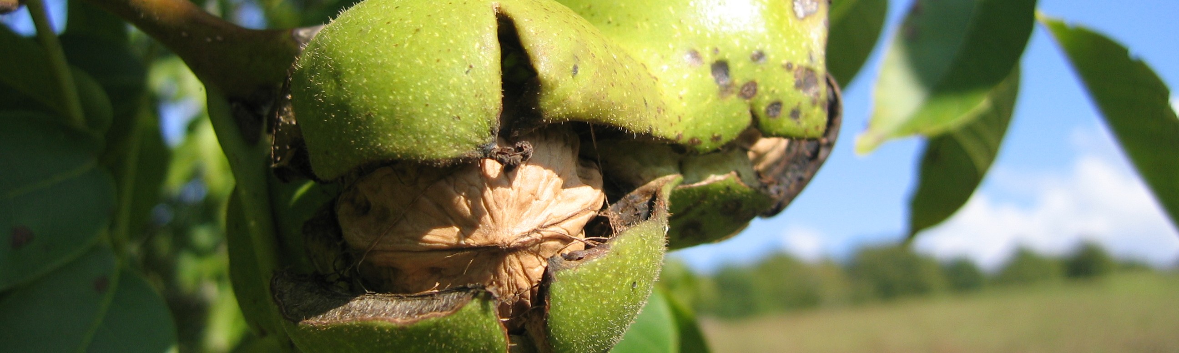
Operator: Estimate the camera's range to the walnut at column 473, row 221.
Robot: 13.3 cm
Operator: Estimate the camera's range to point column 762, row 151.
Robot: 17.0 cm
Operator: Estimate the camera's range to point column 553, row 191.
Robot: 13.9 cm
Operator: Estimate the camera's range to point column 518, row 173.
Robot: 13.4 cm
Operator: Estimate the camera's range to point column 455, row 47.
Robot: 12.4 cm
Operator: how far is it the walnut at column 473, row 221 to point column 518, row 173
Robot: 0.8 cm
